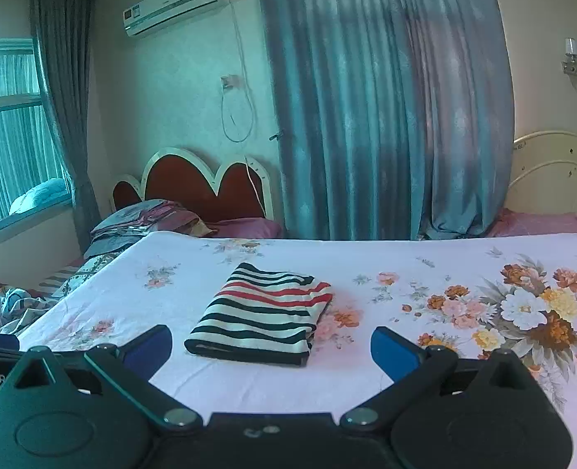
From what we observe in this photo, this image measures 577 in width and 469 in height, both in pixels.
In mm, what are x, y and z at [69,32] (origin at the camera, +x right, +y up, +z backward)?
(-1568, 1546, -1447)

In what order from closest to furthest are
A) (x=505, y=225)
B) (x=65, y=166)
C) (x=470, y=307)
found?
(x=470, y=307), (x=505, y=225), (x=65, y=166)

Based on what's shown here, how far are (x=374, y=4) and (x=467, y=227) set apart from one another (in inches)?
56.19

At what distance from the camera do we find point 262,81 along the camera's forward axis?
1736 millimetres

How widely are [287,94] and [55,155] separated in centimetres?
172.3

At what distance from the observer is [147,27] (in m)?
1.625

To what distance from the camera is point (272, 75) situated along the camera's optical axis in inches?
65.14

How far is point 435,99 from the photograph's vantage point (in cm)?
148.0

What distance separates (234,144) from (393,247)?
1383mm

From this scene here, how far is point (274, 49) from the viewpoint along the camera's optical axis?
5.262ft

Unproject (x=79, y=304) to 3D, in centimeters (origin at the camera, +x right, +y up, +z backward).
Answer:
(-56.1, -17.9, -66.8)

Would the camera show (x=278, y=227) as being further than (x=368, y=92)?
Yes

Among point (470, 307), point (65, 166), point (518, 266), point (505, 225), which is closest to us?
point (470, 307)

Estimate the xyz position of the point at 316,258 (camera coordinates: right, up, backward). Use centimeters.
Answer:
(7.5, -6.5, -82.2)

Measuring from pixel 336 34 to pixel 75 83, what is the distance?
6.074 ft

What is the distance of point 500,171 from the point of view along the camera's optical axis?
1.447 metres

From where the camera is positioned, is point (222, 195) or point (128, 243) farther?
point (222, 195)

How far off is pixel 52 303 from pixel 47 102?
1.374 meters

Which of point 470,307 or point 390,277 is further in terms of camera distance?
point 390,277

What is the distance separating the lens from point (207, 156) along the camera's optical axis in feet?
6.451

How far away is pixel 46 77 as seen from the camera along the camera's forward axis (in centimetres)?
136.3

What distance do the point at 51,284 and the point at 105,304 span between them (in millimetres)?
1231

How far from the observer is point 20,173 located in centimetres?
157.5
